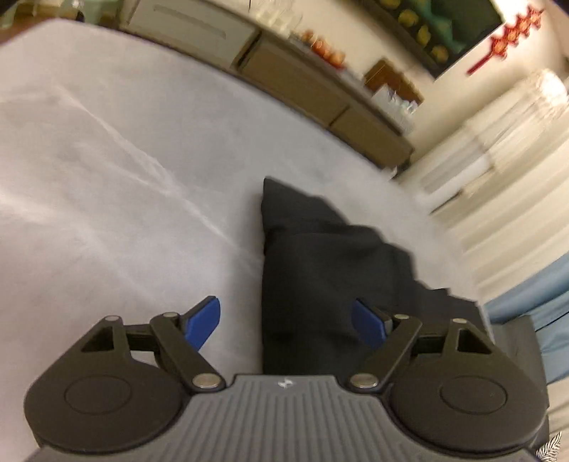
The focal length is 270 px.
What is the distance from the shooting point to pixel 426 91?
1.33 meters

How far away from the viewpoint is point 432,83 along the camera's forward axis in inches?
50.02

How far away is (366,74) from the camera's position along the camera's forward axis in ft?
4.23

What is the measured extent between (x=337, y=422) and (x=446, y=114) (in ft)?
6.54

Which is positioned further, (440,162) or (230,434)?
(440,162)

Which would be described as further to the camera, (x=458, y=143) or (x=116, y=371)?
(x=458, y=143)

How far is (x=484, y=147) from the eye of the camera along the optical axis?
1255mm

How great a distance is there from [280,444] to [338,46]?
159.9 cm

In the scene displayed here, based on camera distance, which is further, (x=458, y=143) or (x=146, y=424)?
(x=458, y=143)

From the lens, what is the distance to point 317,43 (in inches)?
41.76

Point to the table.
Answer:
(124, 177)

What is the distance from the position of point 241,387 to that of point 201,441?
0.02m

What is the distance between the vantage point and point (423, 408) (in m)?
0.05

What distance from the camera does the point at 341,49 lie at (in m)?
1.17

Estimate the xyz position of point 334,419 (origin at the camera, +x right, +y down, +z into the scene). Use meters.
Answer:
(0.010, 0.041, 0.048)

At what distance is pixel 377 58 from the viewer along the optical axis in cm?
119.6

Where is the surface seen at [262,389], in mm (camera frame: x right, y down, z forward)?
(-6, 37, 56)

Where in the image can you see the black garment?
(320, 269)

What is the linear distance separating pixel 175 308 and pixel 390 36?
1615 millimetres
